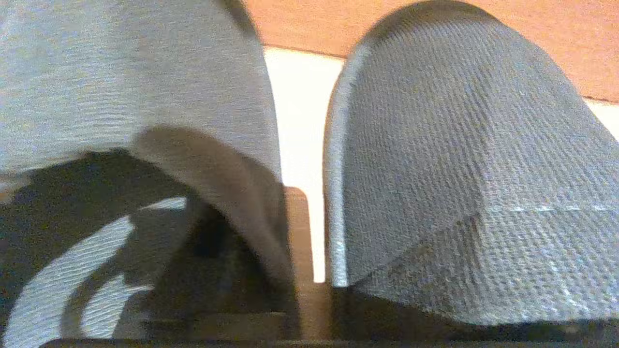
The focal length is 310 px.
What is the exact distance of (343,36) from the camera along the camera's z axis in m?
0.151
